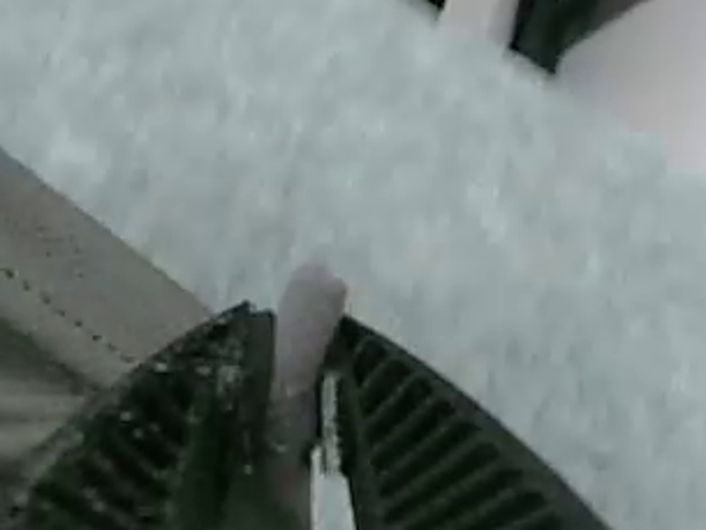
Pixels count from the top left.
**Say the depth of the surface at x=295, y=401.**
around 13.2 centimetres

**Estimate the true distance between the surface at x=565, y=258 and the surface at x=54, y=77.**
around 17.9 centimetres

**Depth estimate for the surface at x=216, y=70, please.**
around 31.8 centimetres

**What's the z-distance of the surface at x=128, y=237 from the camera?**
around 29.1 centimetres

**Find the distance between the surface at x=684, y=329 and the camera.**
around 37.7 centimetres

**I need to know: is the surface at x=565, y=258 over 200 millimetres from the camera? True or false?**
true

